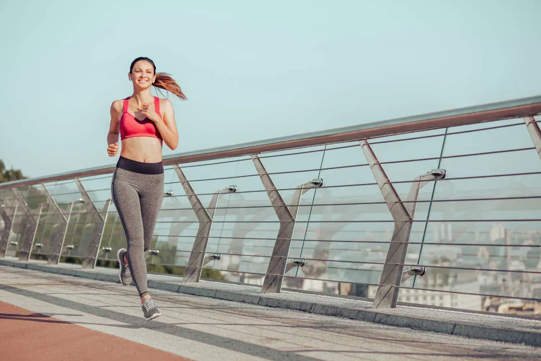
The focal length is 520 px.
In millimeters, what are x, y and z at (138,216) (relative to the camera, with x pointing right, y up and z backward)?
(-885, -238, -3503)

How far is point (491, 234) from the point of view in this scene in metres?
3.62

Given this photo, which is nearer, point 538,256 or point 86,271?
point 538,256

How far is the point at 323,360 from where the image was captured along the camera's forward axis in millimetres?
2374

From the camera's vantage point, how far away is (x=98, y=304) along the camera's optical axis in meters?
4.36

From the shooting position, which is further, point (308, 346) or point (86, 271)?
point (86, 271)

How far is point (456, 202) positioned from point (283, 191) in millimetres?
1832

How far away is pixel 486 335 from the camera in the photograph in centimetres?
299

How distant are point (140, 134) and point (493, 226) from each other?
2493 millimetres

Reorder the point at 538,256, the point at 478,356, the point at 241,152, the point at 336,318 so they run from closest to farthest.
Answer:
the point at 478,356
the point at 538,256
the point at 336,318
the point at 241,152

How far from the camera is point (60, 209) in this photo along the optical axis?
368 inches

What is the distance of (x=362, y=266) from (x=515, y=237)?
1.31 meters

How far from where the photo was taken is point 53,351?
2517mm

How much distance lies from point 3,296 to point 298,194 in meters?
2.82

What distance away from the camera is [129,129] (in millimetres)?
3527

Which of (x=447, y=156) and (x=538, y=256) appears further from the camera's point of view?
(x=447, y=156)

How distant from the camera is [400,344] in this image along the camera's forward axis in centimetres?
285

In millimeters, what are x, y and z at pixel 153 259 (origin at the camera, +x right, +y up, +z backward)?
(-1554, -1041, -6927)

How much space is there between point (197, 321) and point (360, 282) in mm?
1492

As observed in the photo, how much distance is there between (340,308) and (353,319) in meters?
0.19

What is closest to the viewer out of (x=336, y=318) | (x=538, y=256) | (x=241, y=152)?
(x=538, y=256)

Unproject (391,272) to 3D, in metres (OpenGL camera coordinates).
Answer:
(0.92, -0.70, -4.00)

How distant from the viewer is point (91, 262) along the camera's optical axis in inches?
327
